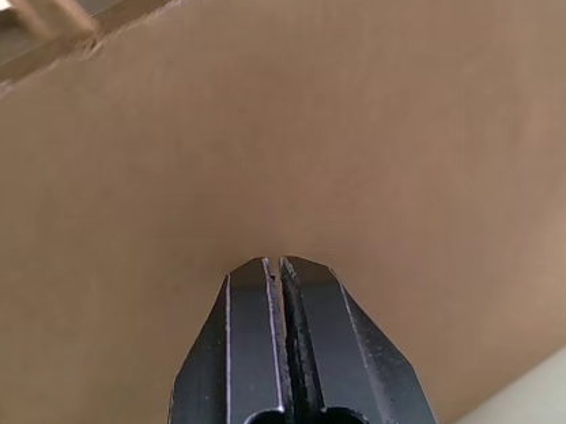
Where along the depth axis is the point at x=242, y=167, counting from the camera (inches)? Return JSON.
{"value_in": 3.6}
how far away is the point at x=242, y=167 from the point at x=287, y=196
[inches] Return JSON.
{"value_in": 0.4}
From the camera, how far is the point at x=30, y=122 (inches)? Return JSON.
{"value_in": 3.0}
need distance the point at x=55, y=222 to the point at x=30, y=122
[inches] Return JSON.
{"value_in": 0.7}
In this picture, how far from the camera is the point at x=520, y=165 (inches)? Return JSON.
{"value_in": 4.7}
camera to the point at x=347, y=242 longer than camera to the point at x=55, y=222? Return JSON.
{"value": true}
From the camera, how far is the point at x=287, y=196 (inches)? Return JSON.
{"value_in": 3.8}
